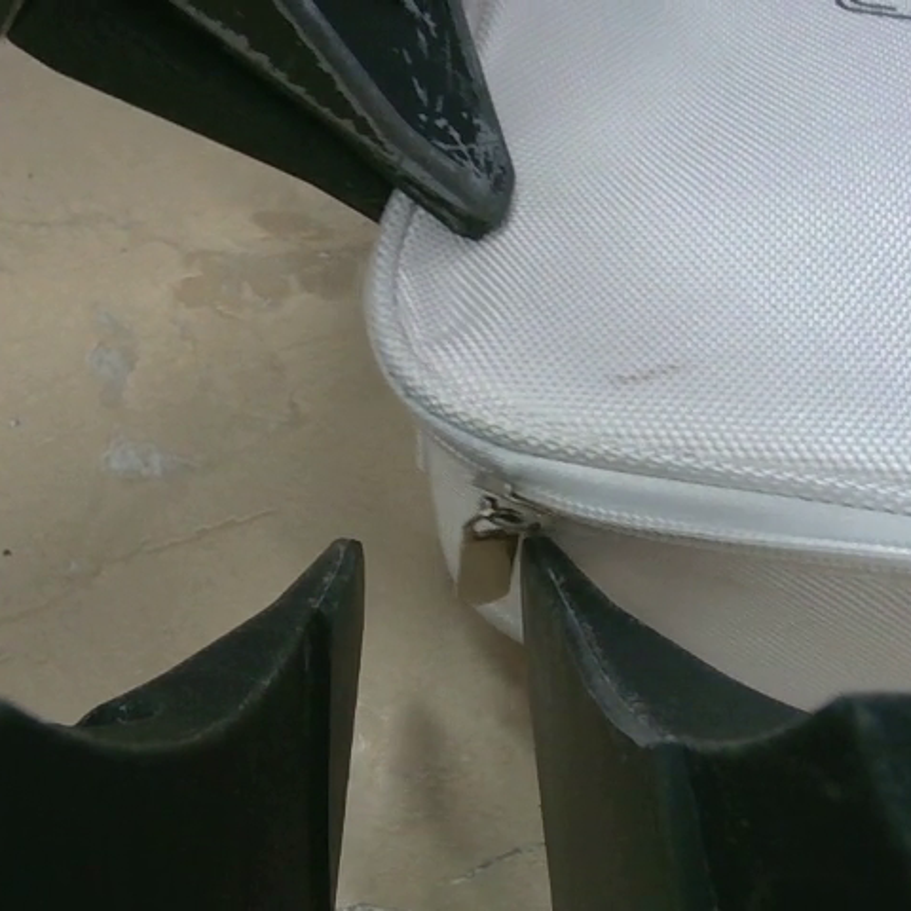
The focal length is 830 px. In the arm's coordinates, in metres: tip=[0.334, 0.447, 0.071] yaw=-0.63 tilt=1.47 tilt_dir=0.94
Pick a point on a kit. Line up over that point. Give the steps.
Kit: pixel (864, 285)
Going straight down, the gripper lands at: (454, 663)
Gap right in the picture ≈ 0.068 m
Gap up in the picture ≈ 0.025 m
Picture right, in the arm's axes = (cos(yaw), sin(yaw)) = (cos(-0.63), sin(-0.63)) = (0.808, -0.589)
Picture up, in the arm's axes = (-sin(yaw), cos(yaw)) = (0.589, 0.808)
Move = gap right × picture right + gap up × picture up = 0.068 × (0.808, -0.589) + 0.025 × (0.589, 0.808) = (0.070, -0.020) m
New position = tip + move = (0.334, 0.447) + (0.070, -0.020) = (0.404, 0.427) m
Distance to move = √(0.070² + (-0.020)²) = 0.073 m
Lined up to begin with (within 0.02 m)? 0.073 ≥ 0.02, so no
